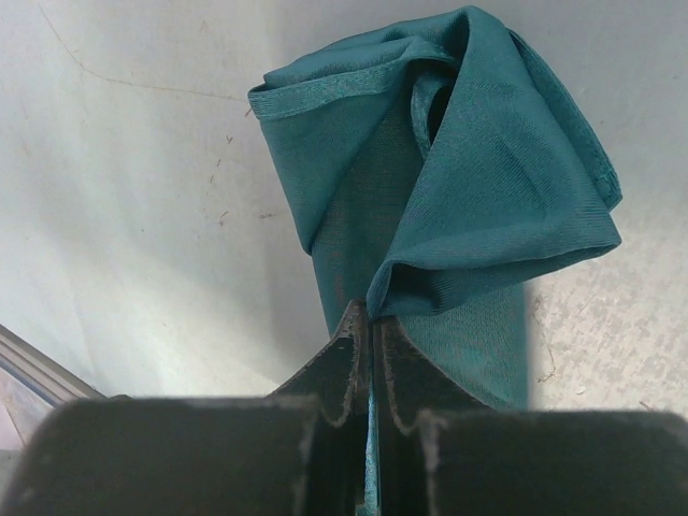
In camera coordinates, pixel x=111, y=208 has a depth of 29.4 cm.
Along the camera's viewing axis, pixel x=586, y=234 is 11.9 cm out.
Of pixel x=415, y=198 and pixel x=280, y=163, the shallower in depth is pixel x=415, y=198.
